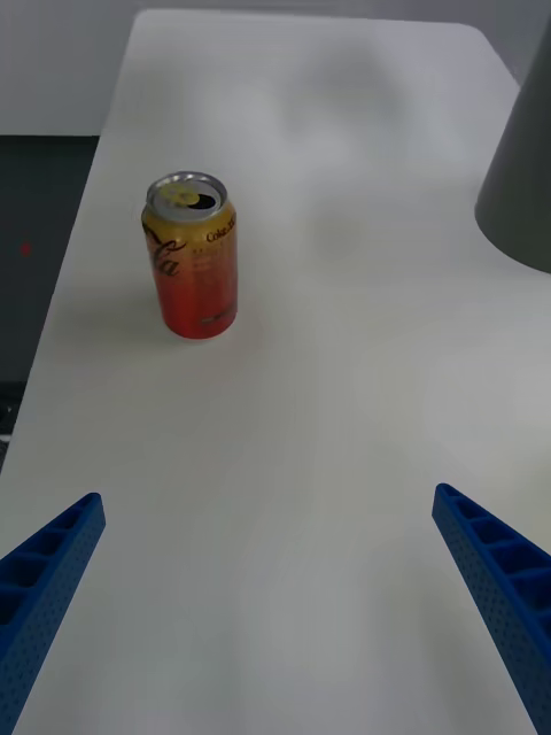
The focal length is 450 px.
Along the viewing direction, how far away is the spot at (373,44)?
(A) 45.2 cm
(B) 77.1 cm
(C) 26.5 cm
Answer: (B) 77.1 cm
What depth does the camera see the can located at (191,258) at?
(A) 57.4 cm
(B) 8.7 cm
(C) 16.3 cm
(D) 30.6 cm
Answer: (D) 30.6 cm
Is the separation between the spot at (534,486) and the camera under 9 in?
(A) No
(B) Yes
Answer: (A) No
